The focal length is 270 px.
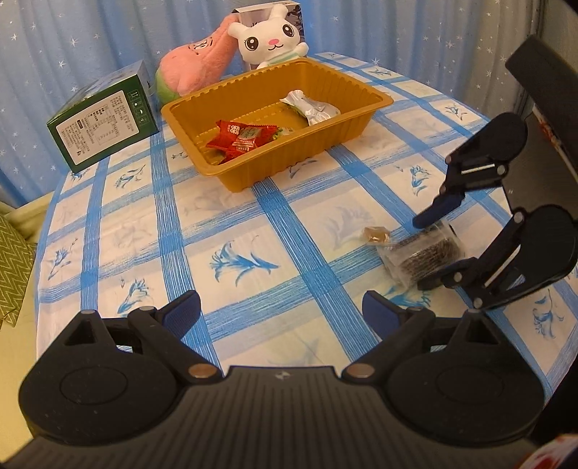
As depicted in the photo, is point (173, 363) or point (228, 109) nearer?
point (173, 363)

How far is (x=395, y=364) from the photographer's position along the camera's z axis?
0.06m

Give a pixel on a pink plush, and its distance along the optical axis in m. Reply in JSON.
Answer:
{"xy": [195, 67], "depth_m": 0.440}

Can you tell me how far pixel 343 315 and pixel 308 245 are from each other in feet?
0.25

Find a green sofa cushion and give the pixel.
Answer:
(13, 253)

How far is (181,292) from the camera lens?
0.769 feet

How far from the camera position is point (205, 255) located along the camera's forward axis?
10.19 inches

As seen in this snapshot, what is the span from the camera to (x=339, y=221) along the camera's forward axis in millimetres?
269

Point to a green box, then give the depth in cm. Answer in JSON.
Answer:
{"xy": [105, 128], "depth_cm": 39.0}

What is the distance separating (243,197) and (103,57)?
709mm

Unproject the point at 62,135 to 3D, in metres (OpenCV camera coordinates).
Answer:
(-0.404, -0.172, 0.350)

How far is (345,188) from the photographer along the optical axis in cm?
29.9

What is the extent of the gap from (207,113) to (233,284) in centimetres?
28.5

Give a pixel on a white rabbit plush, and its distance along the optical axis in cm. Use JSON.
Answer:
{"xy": [270, 41], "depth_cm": 40.9}

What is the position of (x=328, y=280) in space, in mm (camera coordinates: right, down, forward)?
(40, 45, 228)

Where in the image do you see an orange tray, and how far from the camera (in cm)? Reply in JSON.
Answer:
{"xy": [231, 180], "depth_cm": 28.6}

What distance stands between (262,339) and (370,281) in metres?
0.10

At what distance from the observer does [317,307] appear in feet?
0.70

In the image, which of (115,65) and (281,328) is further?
(115,65)

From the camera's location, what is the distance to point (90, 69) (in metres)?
0.54

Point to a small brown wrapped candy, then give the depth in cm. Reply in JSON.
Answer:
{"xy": [376, 233], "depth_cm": 22.9}

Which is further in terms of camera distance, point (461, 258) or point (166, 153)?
point (166, 153)

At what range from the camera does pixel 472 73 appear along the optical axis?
2.667 feet
